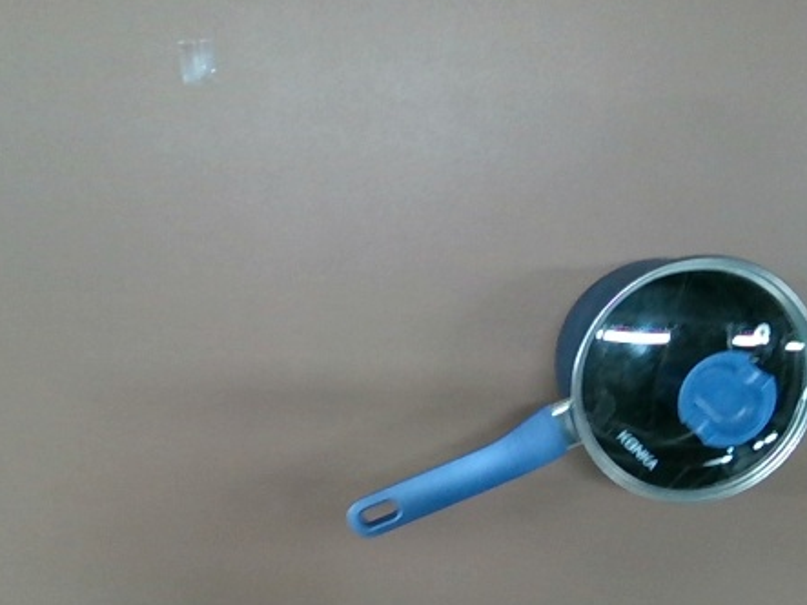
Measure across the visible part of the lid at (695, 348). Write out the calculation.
Physical size ~ 16.4 cm
Edges: (695, 259), (695, 494)
Size in pixels = 494 - 259 = 235 px
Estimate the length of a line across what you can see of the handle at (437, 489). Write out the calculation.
Physical size ~ 16.9 cm
Edges: (355, 531), (570, 423)
Size in pixels = sqrt((570 - 355)**2 + (531 - 423)**2) = 241 px
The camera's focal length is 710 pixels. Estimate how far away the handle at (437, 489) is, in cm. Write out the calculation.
Distance from the camera = focal length * physical size / size in pixels = 710 * 16.9 / 241 = 49.8 cm
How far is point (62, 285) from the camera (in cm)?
55.1
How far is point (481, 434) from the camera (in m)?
0.577
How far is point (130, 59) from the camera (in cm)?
51.4
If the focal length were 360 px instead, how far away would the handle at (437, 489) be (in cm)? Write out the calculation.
Distance from the camera = focal length * physical size / size in pixels = 360 * 16.9 / 241 = 25.2 cm
